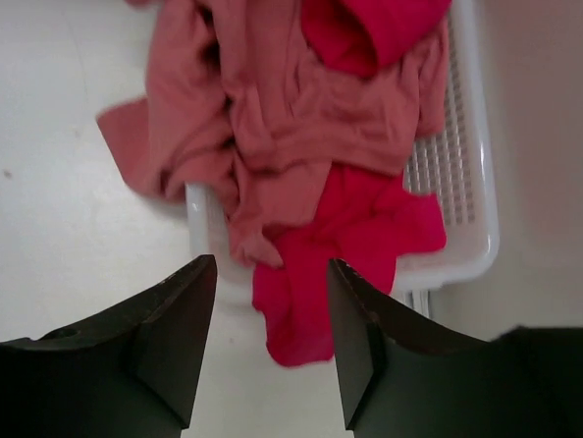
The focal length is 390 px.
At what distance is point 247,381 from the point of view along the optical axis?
37.4cm

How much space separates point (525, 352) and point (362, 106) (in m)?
0.326

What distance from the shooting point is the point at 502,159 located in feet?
1.077

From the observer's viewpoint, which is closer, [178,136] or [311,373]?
[178,136]

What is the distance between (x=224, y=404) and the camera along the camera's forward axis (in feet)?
1.212

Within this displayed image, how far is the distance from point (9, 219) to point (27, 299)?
7.5 cm

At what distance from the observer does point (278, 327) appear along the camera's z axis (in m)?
0.270

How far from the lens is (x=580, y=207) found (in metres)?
0.264

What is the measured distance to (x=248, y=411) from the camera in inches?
14.68

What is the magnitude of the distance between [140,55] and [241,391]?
0.339 meters

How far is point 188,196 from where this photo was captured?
28.8cm

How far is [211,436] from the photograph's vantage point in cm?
36.6

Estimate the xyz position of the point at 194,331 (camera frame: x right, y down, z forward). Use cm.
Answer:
(-2.9, 3.4, 11.5)

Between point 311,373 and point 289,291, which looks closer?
point 289,291

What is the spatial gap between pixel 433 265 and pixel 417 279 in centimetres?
1.9

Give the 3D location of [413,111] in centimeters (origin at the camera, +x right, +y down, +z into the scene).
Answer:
(10.8, -9.5, 34.2)

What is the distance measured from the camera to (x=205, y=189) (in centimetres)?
29.2

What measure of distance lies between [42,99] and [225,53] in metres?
0.193

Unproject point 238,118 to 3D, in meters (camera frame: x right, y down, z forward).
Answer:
(-0.042, -0.079, 0.302)

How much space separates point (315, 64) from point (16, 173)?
28.9 cm

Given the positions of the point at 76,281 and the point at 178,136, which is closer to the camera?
the point at 178,136
